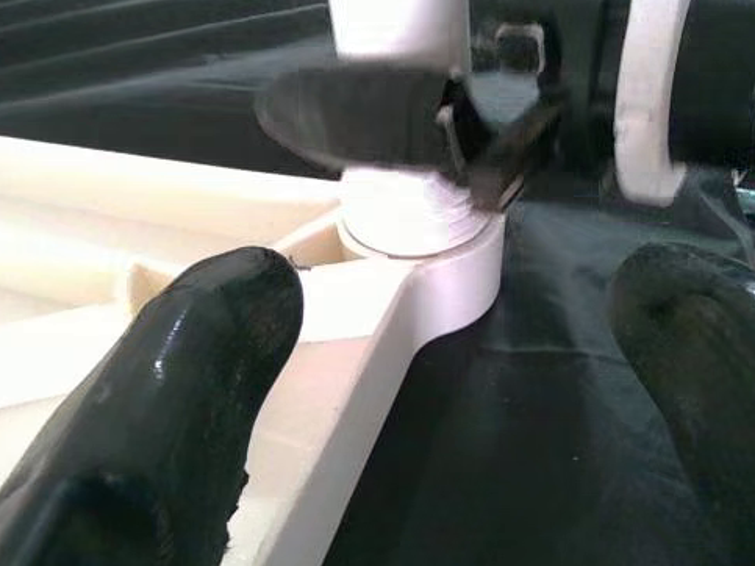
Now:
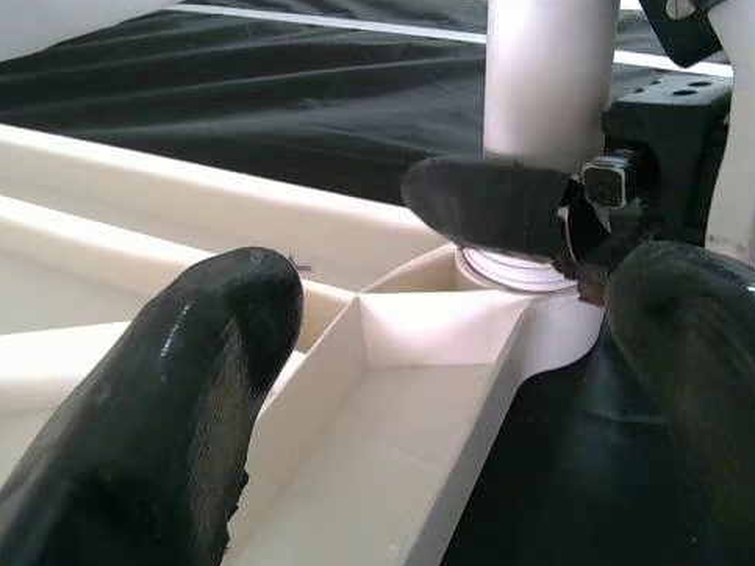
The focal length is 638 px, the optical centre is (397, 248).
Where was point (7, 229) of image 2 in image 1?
out of view
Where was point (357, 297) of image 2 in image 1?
hidden
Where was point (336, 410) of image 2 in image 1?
hidden
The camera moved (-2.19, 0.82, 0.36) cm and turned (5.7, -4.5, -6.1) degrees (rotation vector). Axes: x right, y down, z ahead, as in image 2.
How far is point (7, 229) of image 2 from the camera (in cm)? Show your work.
Match in image 1: out of view, so can't triangulate
Estimated depth ≈ 27.1 cm
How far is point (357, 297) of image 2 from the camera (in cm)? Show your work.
Match in image 1: hidden, so can't triangulate
Estimated depth ≈ 20.1 cm
